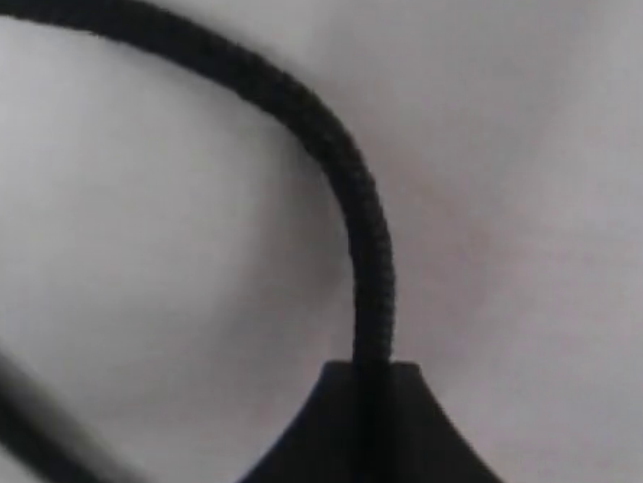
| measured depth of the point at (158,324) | 13 centimeters. |
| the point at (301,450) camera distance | 9 centimeters. |
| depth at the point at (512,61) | 12 centimeters. |
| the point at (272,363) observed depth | 13 centimeters. |
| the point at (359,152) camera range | 12 centimeters. |
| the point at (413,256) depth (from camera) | 13 centimeters. |
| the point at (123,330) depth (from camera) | 13 centimeters. |
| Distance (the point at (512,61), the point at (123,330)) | 8 centimeters. |
